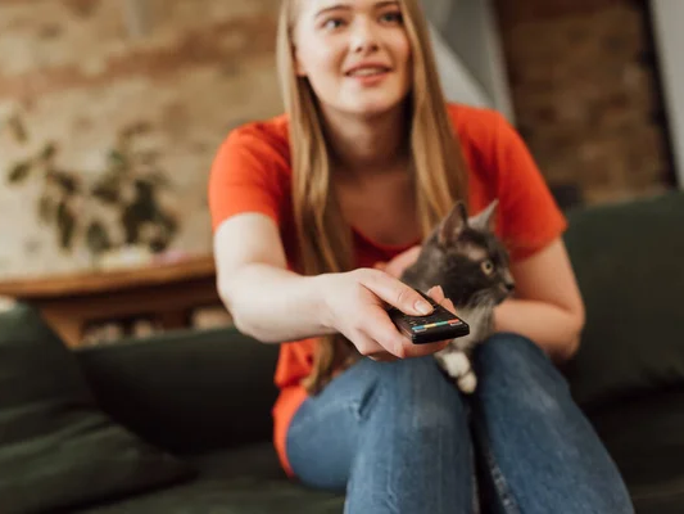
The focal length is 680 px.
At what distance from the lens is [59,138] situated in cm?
414

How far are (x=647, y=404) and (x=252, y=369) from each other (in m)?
0.78

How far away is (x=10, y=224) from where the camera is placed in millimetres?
4135

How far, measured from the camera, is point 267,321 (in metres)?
0.78

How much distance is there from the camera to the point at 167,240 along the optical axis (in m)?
2.89

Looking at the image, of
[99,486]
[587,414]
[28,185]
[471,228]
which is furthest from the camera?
[28,185]

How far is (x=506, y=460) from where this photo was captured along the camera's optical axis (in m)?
0.81

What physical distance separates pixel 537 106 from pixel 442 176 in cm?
348

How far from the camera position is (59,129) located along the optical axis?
4148mm

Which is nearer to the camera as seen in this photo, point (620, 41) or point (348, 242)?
point (348, 242)

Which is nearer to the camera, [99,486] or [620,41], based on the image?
[99,486]

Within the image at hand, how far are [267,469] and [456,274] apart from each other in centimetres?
58

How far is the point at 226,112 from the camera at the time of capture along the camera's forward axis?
164 inches

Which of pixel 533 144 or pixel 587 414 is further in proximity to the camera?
pixel 533 144

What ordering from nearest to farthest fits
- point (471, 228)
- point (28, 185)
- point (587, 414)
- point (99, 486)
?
point (471, 228) < point (99, 486) < point (587, 414) < point (28, 185)

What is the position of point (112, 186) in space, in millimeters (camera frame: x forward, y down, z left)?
(2751, -282, 927)

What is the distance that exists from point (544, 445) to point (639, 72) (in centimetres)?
396

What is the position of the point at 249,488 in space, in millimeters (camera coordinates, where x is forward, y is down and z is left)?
(1076, 365, 146)

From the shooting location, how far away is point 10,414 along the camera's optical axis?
116 cm

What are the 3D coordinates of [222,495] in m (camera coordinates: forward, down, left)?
(1.05, 0.37, 0.18)

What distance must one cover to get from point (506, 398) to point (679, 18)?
370 centimetres

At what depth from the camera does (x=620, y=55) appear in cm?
416

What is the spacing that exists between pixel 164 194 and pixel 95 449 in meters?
3.10
